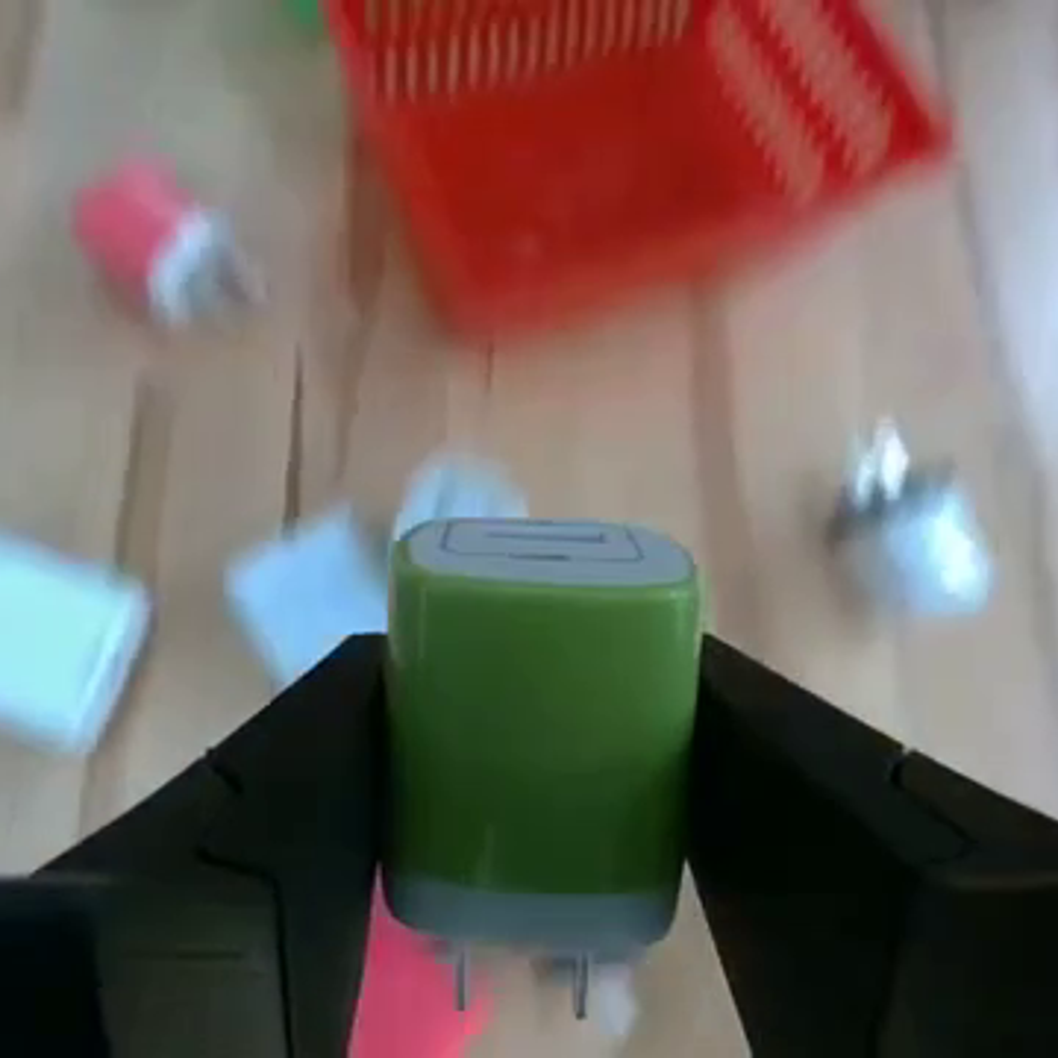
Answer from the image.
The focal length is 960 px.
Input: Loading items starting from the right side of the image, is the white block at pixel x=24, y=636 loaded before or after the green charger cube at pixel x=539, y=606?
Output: after
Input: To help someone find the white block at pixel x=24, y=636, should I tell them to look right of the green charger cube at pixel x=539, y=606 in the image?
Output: no
